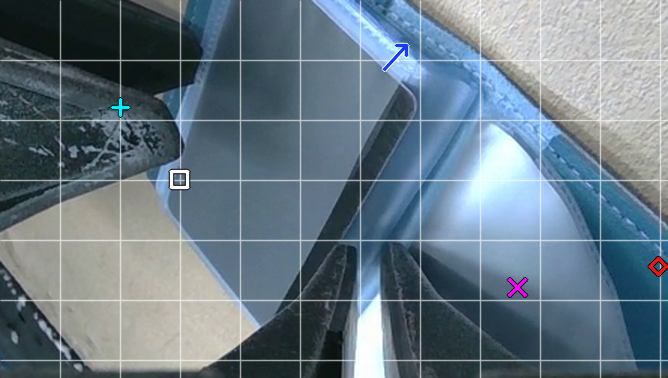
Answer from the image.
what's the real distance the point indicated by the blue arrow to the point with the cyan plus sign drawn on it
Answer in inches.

~2.2 in

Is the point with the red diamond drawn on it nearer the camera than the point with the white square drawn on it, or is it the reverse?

Should be the point with the red diamond drawn on it.

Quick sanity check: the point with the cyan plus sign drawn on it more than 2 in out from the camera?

Yes

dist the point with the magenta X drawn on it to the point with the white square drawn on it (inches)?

Straight line: 3.9 in.

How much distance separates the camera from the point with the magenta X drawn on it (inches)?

Approximately 5.0 in.

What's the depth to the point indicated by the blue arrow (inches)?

It's 4.9 in away.

